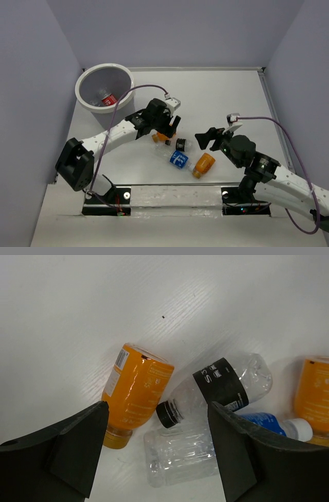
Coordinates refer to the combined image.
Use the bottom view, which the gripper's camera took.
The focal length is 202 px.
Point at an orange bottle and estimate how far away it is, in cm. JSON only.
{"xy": [136, 386], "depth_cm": 20.4}
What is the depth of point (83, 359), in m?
0.255
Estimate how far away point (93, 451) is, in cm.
11.7
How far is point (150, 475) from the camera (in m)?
0.217
